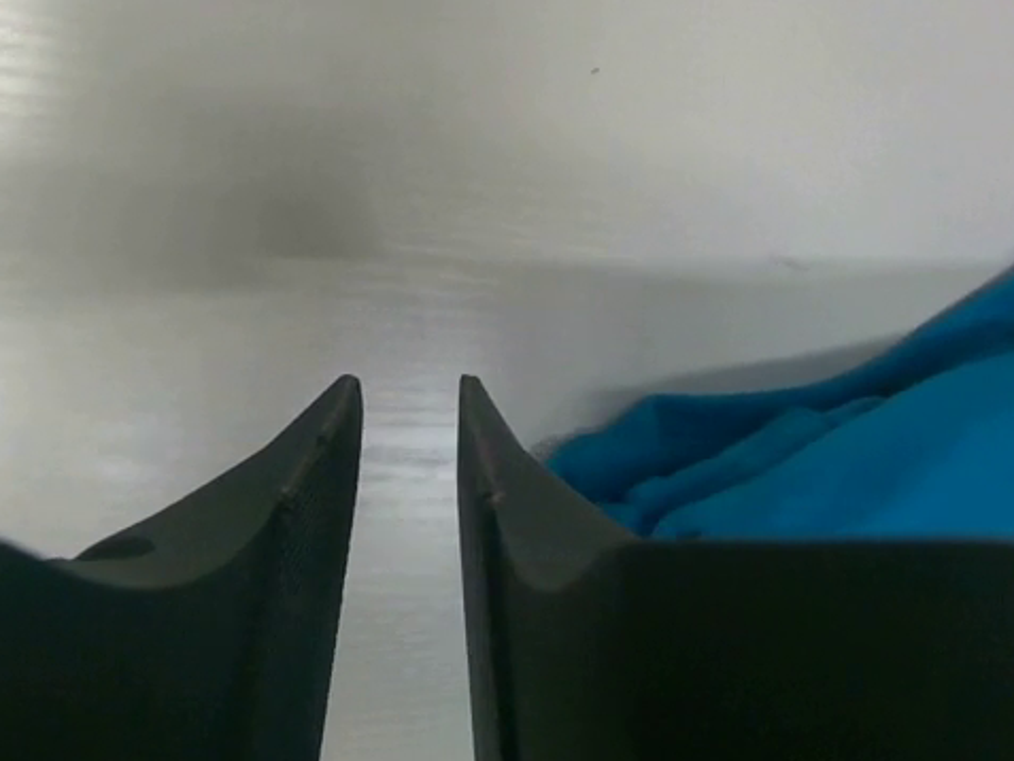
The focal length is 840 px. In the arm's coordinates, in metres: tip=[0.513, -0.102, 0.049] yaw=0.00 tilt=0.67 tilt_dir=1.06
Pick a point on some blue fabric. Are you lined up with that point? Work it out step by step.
Blue fabric: pixel (978, 428)
Going straight down, the gripper lands at: (357, 333)
Gap right in the picture ~ 0.154 m
Gap up in the picture ~ -0.034 m
Picture right, in the arm's axes = (cos(yaw), sin(yaw)) = (cos(0.00), sin(0.00)) = (1.000, 0.000)
Picture up, in the arm's axes = (-sin(yaw), cos(yaw)) = (0.000, 1.000)
Move = gap right * picture right + gap up * picture up = 0.154 * (1.000, 0.000) + (-0.034) * (0.000, 1.000) = (0.154, -0.034) m
Goal = tip + move = (0.513, -0.102) + (0.154, -0.034) = (0.667, -0.136) m
Length of the move = sqrt(0.154**2 + (-0.034)**2) = 0.158 m
Lined up (within 0.02 m)? 0.158 >= 0.02, so no
